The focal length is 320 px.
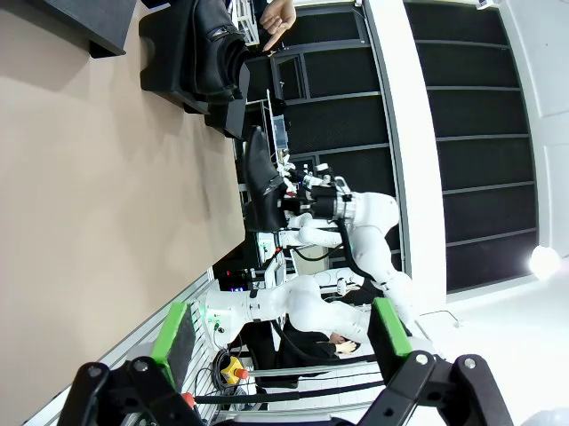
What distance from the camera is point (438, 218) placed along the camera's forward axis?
14.329 ft

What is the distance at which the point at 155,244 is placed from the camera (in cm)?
52.8

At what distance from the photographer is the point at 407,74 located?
4197mm

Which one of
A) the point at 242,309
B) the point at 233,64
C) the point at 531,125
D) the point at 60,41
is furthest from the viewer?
the point at 531,125

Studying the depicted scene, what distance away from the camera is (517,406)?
1.833 meters

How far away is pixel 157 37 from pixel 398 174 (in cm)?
448.5

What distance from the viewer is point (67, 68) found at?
0.308 metres

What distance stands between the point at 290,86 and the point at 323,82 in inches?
21.70

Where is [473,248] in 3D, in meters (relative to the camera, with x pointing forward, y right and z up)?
(4.358, 2.916, -0.477)

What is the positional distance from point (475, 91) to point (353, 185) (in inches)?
98.01

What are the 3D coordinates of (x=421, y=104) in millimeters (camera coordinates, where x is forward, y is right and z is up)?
(4218, 2016, 1664)

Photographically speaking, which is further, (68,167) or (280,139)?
(280,139)

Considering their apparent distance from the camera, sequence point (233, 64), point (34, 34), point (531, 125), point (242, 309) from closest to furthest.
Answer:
point (34, 34), point (233, 64), point (242, 309), point (531, 125)

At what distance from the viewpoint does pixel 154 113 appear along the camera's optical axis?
57.0cm

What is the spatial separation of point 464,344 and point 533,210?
2.687 m

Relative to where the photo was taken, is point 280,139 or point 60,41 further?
point 280,139

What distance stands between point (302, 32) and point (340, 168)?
7.720 feet

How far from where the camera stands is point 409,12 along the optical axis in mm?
4082

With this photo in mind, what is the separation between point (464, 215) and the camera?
170.22 inches

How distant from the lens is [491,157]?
4151mm

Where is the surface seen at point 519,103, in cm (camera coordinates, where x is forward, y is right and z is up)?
(395.6, 378.7, 184.4)

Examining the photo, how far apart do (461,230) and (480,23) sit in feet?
11.401

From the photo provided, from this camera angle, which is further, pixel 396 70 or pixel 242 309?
pixel 396 70
